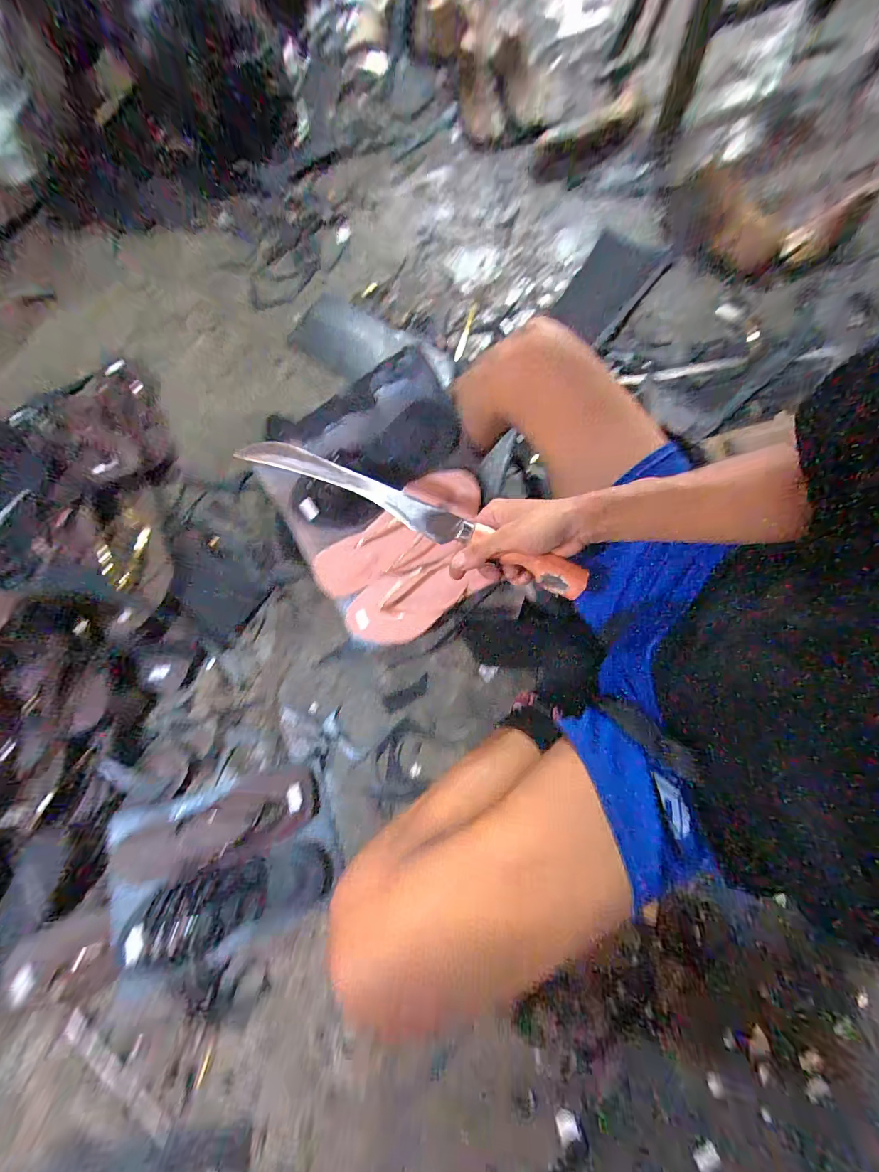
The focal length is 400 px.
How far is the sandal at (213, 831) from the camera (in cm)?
50.5
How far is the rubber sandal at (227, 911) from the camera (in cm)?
45.7
